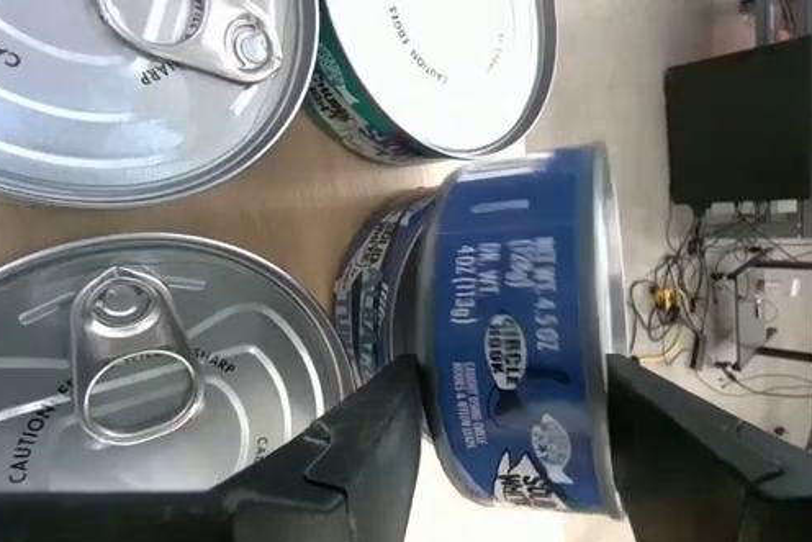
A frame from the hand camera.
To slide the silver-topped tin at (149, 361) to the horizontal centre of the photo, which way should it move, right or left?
Right.

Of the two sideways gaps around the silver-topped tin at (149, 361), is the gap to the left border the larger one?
No.

